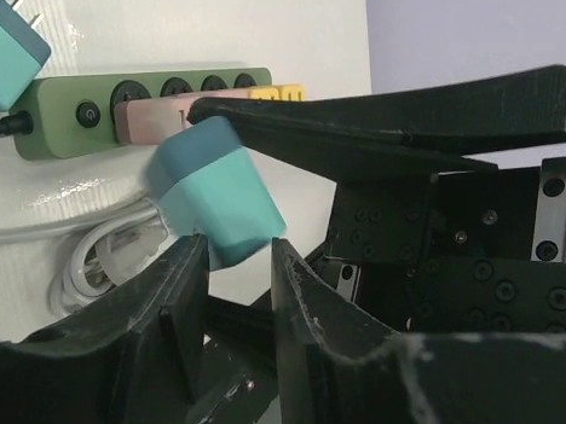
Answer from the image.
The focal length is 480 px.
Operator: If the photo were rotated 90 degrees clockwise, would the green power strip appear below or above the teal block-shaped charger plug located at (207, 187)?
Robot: Above.
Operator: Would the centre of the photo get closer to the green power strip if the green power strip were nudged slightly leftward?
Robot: No.
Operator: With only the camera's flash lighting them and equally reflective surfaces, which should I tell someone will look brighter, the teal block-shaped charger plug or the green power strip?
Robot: The teal block-shaped charger plug.
